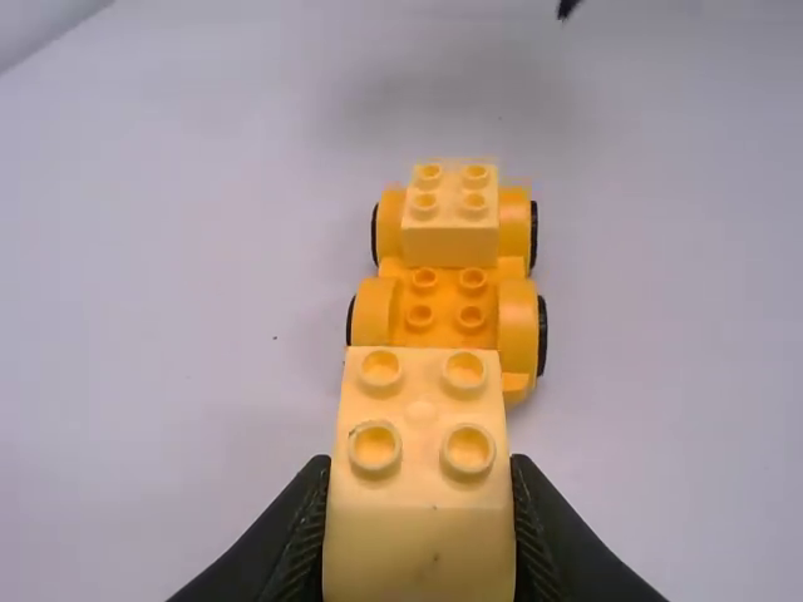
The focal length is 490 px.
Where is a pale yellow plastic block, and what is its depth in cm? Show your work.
Position in the image: (419, 511)
Edge pixels: (331, 474), (510, 474)
Apparent size = 510 - 331 = 179 px
Real size ≈ 3.1 cm
Distance from the camera = focal length · real size / apparent size = 490 · 3.1 / 179 = 8.5 cm
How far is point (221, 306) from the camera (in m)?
0.198
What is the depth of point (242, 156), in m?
0.271
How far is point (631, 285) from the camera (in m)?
0.187
